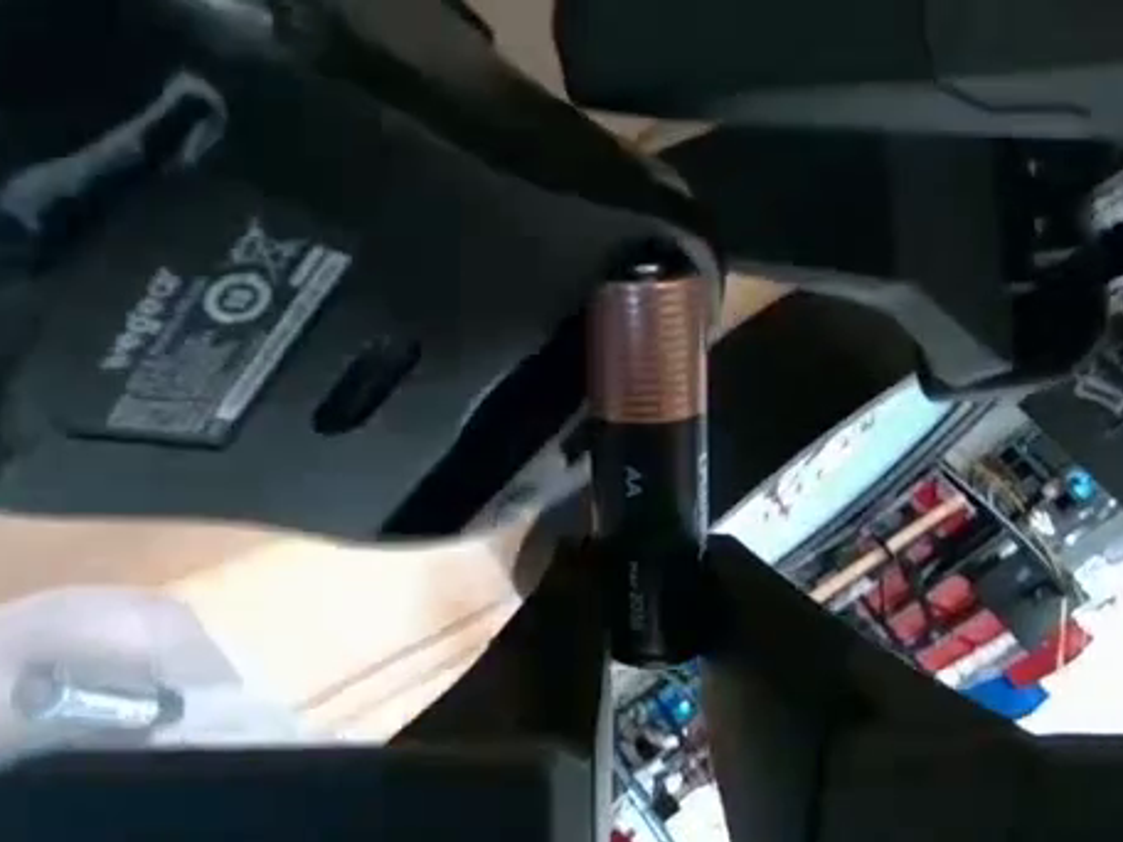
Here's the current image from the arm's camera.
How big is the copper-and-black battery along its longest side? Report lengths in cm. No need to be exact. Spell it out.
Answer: Five centimetres
